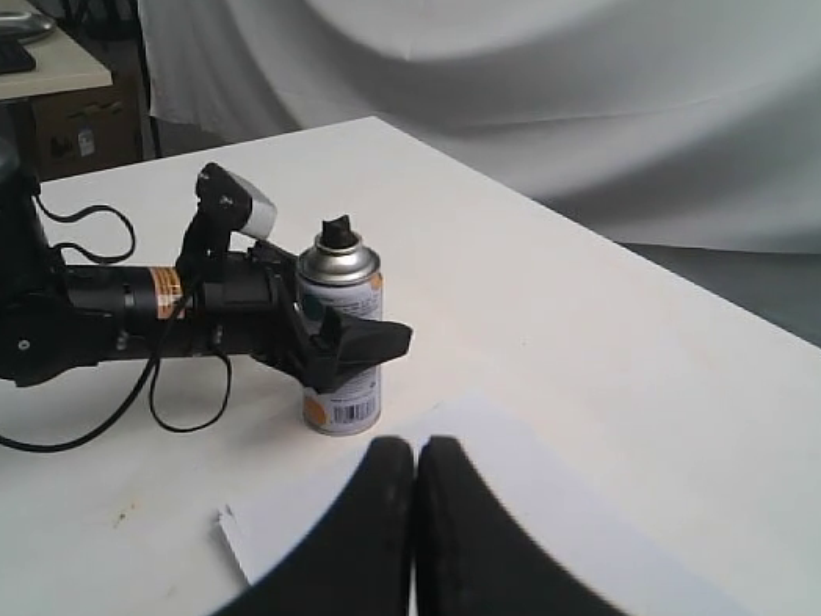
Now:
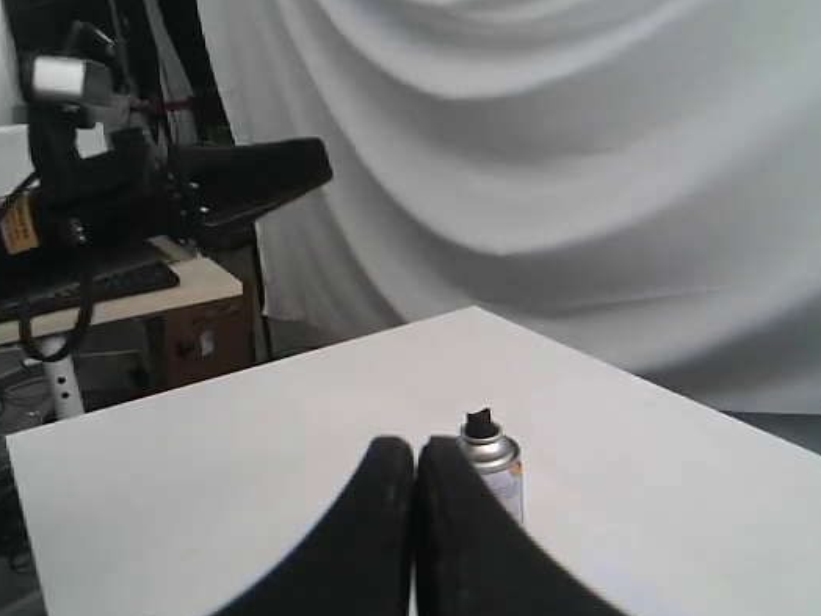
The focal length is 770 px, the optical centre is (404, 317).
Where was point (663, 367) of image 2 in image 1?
[561, 194]
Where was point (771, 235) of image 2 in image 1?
[690, 55]
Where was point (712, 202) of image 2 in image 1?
[634, 13]
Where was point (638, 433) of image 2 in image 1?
[526, 261]
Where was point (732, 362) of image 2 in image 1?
[631, 193]
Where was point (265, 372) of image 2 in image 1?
[127, 173]
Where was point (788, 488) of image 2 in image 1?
[667, 323]
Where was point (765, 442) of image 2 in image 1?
[651, 276]
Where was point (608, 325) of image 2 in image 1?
[512, 147]
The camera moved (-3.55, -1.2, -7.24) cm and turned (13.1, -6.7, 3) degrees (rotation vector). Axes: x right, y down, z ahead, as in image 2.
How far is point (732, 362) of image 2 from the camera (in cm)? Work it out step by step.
Same point in image 1: (631, 193)
Lens distortion: small
Without the rotation = (631, 193) rotated by (-13.1, 6.7, -3) degrees = (727, 354)
Disparity in y = 354 - 362 = -8 px, too small to triangulate
Depth: about 109.3 cm
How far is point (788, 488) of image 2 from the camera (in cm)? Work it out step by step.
Same point in image 1: (667, 323)
Lens distortion: small
Without the rotation = (667, 323) rotated by (-13.1, 6.7, -3) degrees = (786, 490)
Disparity in x = 786 - 788 = -2 px, too small to triangulate
Depth: about 72.2 cm
